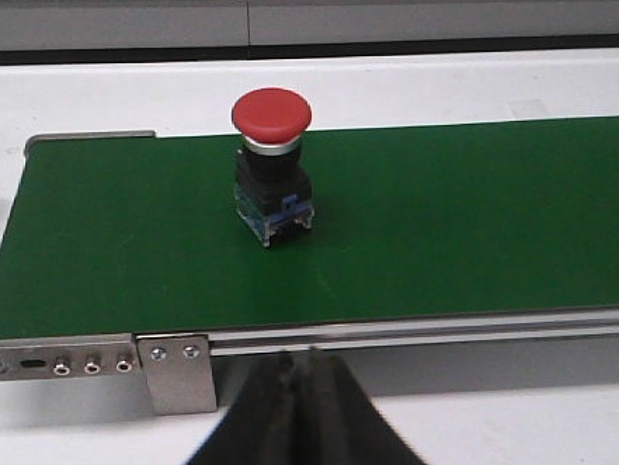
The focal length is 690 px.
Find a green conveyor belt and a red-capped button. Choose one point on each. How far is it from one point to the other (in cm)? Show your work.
Green conveyor belt: pixel (578, 212), depth ≈ 38.2 cm
Red-capped button: pixel (270, 114), depth ≈ 32.0 cm
Difference across the image ≈ 17.4 cm
Depth difference = 38.2 - 32.0 = 6.2 cm
Straight-line distance = sqrt(difference across the image^2 + depth difference^2) = sqrt(17.4^2 + 6.2^2) = 18.5 cm
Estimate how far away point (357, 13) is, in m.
0.589
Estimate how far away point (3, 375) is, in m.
0.330
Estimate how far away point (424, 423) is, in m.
0.371
